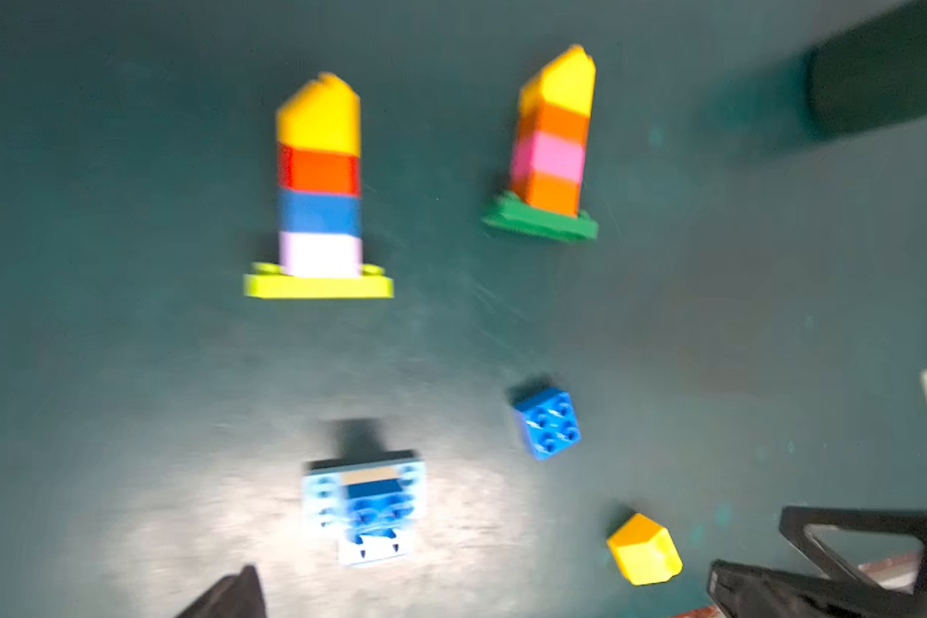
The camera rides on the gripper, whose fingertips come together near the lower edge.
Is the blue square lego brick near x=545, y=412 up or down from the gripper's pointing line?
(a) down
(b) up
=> a
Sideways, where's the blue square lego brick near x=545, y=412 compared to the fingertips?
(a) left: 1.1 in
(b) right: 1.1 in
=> b
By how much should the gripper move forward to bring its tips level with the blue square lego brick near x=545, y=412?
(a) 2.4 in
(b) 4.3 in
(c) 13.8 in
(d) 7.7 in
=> d
